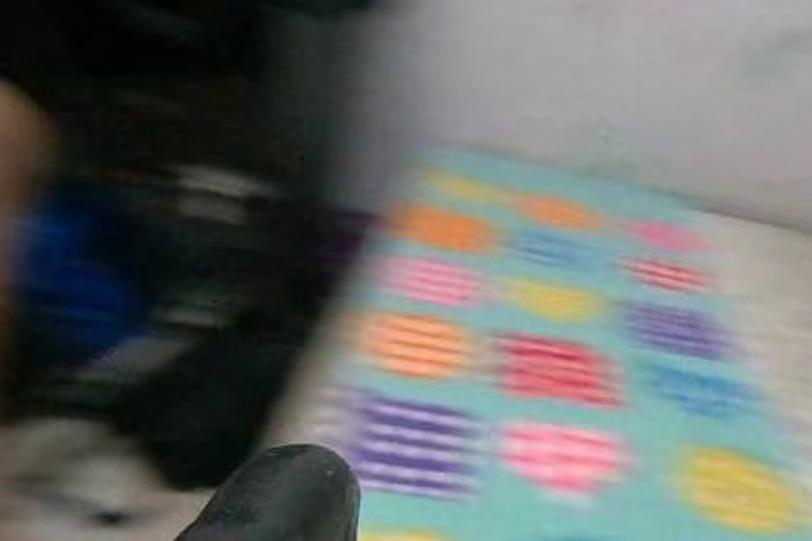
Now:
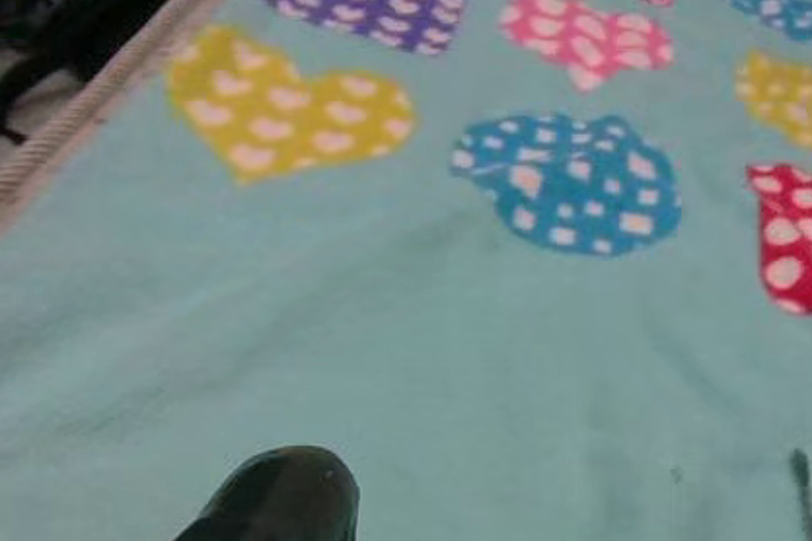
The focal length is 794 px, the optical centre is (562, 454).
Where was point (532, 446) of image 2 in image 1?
out of view
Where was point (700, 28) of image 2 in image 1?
[643, 426]
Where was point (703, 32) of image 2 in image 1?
[646, 429]
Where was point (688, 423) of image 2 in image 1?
out of view
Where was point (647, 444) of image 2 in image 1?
out of view
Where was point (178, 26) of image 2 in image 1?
hidden
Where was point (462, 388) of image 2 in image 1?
out of view
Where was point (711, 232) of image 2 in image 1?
out of view
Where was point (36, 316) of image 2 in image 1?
out of view
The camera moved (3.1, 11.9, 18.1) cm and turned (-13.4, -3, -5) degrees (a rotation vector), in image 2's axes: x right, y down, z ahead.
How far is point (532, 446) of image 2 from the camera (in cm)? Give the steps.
Same point in image 1: out of view, so can't triangulate
Depth by eye ~ 30.4 cm
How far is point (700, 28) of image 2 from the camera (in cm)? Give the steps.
Same point in image 1: (643, 426)
Lens distortion: small
Corrected for the turn = (643, 426) rotated by (13.4, 3, 5) degrees = (700, 244)
Shift in y = 244 - 28 = 216 px
Pixels from centre = 244 - 454 = -210 px
Depth = (focal length * move down - pixels from centre * move ahead) / shift = (794 * 11.9 - (-210) * 18.1) / 216 = (9448.6 - (-3801)) / 216 = 13249.6 / 216 = 61.3 cm
